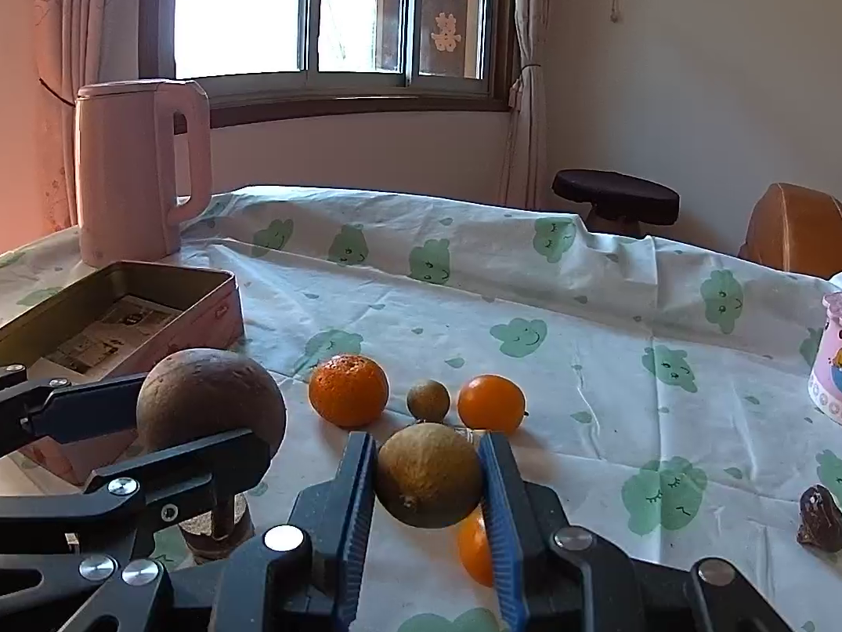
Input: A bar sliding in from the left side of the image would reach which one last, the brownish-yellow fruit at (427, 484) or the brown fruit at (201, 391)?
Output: the brownish-yellow fruit
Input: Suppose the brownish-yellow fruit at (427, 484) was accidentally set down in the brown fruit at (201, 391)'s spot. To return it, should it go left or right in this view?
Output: right
